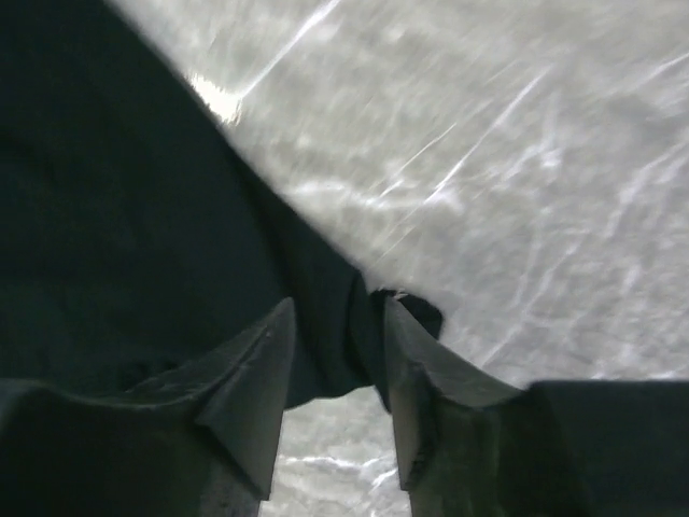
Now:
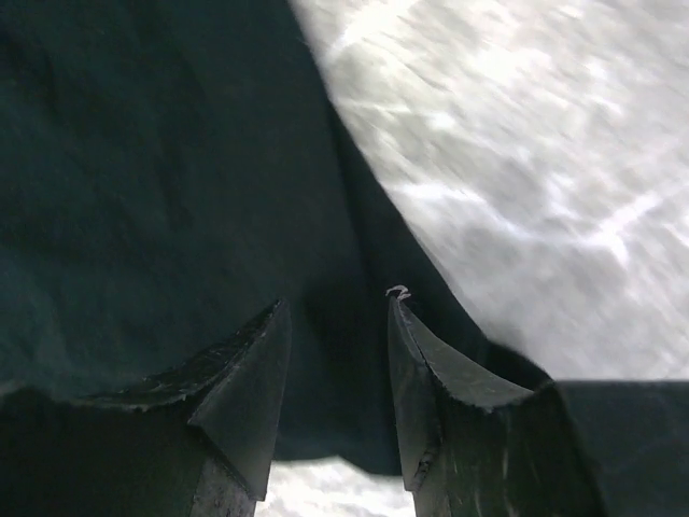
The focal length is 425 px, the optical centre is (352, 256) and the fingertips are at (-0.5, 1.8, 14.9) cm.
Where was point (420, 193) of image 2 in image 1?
[302, 191]
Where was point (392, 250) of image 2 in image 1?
[294, 236]
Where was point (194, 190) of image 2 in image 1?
[149, 218]
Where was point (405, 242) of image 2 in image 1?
[303, 231]
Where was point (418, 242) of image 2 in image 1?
[312, 230]
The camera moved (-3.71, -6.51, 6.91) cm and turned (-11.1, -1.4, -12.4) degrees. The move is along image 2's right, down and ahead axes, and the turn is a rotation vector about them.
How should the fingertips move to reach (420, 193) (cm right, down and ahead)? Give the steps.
Match in image 1: (302, 191)
Lens distortion: small
Without the rotation = (302, 191) rotated by (11.1, 1.4, 12.4) degrees = (335, 95)
Parallax in y = 95 - 193 = -98 px
Pixels from centre = 95 - 256 = -161 px
Depth = (focal length * move down - pixels from centre * move ahead) / parallax = (425 * (-6.51) - (-161) * 6.91) / (-98) = (-2766.75 - (-1112.51)) / (-98) = -1654.24 / (-98) = 16.9 cm
Right of the camera = (x - centre x) * depth / focal length = (420 - 352) * 16.9 / 425 = 2.7 cm
Down from the camera = (y - centre y) * depth / focal length = (193 - 256) * 16.9 / 425 = -2.5 cm
Offset = (right, down, depth) - fingertips = (2.7, -2.5, 16.9) - (-0.5, 1.8, 14.9) = (3.2, -4.3, 2.0) cm
Between the fingers? no
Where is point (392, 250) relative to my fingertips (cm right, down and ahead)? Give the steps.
Match in image 1: (294, 236)
Lens distortion: small
Without the rotation = (294, 236) rotated by (11.1, 1.4, 12.4) degrees = (318, 141)
Parallax in y = 141 - 250 = -109 px
Pixels from centre = 141 - 256 = -115 px
Depth = (focal length * move down - pixels from centre * move ahead) / parallax = (425 * (-6.51) - (-115) * 6.91) / (-109) = (-2766.75 - (-794.65)) / (-109) = -1972.1 / (-109) = 18.1 cm
Right of the camera = (x - centre x) * depth / focal length = (392 - 352) * 18.1 / 425 = 1.7 cm
Down from the camera = (y - centre y) * depth / focal length = (250 - 256) * 18.1 / 425 = -0.3 cm
Offset = (right, down, depth) - fingertips = (1.7, -0.3, 18.1) - (-0.5, 1.8, 14.9) = (2.2, -2.1, 3.2) cm
Between the fingers? no
